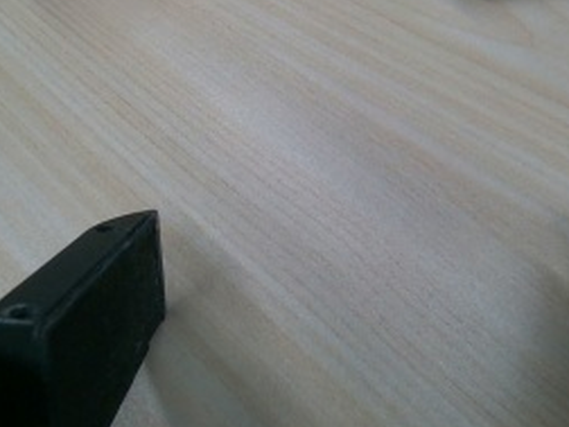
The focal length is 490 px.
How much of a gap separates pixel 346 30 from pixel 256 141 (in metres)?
0.045

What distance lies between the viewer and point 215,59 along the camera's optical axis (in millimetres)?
135

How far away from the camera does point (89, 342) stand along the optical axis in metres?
0.065

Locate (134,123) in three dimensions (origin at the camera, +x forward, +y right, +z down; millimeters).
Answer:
(127, -38, -23)

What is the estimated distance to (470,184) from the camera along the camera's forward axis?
114mm

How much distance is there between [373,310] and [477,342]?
2.2cm

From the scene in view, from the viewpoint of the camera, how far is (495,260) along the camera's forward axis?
105 mm

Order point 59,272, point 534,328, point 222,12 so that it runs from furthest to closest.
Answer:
point 222,12, point 534,328, point 59,272

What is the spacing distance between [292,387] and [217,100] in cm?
7.4

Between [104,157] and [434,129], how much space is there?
0.269 ft

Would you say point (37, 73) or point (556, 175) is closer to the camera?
point (556, 175)

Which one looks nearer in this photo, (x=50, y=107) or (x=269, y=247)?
(x=269, y=247)

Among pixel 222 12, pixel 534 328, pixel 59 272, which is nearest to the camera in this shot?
pixel 59 272

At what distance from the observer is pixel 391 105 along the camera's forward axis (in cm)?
12.6

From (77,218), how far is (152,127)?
29 millimetres

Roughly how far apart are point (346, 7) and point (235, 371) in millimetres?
105

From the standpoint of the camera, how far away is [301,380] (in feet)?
0.316

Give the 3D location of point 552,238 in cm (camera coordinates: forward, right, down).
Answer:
(10.6, 6.0, 0.6)

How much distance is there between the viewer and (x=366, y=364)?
97mm

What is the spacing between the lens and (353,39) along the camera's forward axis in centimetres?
13.6

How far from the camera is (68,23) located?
0.145m

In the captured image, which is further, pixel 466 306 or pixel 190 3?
pixel 190 3

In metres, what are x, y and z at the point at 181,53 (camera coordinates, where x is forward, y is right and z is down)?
(0.137, -0.028, -0.044)
